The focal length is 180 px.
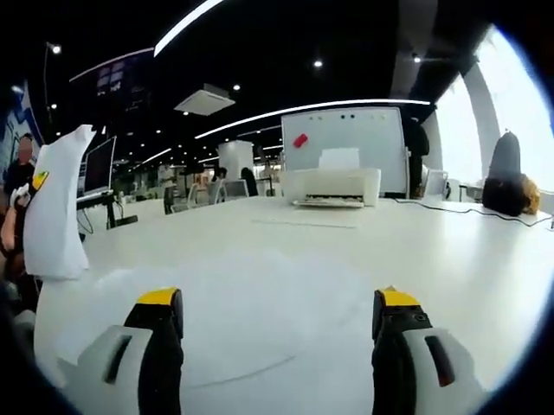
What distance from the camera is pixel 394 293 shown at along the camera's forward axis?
8.2 centimetres

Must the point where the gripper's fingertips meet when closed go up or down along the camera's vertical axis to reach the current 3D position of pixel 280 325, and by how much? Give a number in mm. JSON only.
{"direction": "down", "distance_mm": 40}

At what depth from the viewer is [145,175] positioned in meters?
4.508

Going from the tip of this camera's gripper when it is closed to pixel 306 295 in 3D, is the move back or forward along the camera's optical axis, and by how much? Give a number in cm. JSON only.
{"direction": "forward", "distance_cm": 4.2}

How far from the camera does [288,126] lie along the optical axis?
1.271m

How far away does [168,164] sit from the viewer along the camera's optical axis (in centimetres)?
471.4

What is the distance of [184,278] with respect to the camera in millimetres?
203

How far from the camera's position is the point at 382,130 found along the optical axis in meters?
0.974

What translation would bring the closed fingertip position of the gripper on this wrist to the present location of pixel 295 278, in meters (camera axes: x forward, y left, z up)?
(0.077, -0.010, -0.026)

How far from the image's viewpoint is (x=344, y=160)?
35.54 inches

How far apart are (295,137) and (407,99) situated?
3.741 meters

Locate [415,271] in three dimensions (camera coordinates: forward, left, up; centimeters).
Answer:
(17.2, -17.6, -7.9)

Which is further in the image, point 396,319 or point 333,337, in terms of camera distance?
point 333,337

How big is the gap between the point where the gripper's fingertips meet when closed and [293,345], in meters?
0.049

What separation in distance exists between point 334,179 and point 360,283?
56.9 centimetres

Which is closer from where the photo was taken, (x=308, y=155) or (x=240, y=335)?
(x=240, y=335)

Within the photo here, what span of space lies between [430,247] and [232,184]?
3.036 metres

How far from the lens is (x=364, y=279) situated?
0.184m

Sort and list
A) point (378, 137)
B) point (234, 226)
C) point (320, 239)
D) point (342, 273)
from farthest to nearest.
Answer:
1. point (378, 137)
2. point (234, 226)
3. point (320, 239)
4. point (342, 273)

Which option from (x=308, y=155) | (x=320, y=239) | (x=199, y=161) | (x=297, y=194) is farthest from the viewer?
(x=199, y=161)

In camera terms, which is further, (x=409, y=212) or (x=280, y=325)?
(x=409, y=212)

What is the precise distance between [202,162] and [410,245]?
5.711m

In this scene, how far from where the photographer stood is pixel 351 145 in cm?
109.2

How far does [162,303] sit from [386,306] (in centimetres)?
12.0

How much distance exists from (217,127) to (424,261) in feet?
17.997

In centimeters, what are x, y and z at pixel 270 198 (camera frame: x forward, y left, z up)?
(106.6, 4.1, 6.8)

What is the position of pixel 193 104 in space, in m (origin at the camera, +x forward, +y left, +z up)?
(2.866, 1.653, 2.084)
